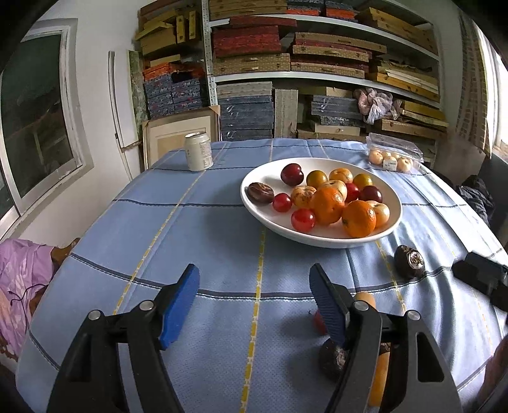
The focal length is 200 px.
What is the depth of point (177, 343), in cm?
14.2
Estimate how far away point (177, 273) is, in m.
0.212
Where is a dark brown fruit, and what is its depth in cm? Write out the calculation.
Location: (260, 192)
Endpoints: (257, 203), (263, 183)
Size in pixels = sqrt((263 - 257)^2 + (203 - 183)^2) = 21 px
True size: about 3.2 cm
Depth = focal length * true size / size in pixels = 200 * 3.2 / 21 = 30.5 cm
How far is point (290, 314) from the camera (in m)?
0.166
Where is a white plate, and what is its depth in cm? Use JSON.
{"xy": [329, 233], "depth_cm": 23.9}
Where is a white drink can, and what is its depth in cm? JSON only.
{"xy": [196, 145], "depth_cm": 41.4}
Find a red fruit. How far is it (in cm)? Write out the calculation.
Location: (283, 202)
Endpoints: (272, 202), (292, 202)
Size in pixels = 292 - 272 = 20 px
True size: about 2.8 cm
Depth = focal length * true size / size in pixels = 200 * 2.8 / 20 = 28.0 cm
